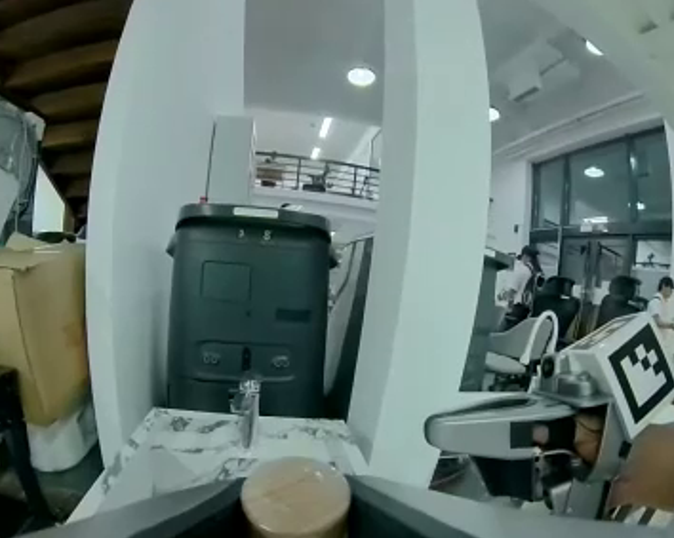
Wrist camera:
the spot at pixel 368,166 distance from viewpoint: 261.2 in
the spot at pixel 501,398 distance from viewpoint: 9.2 in
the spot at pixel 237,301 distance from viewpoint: 34.2 in
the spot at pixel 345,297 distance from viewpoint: 52.6 in
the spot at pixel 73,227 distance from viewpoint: 86.9 in
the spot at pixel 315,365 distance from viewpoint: 37.8 in
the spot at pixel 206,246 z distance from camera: 33.7 in
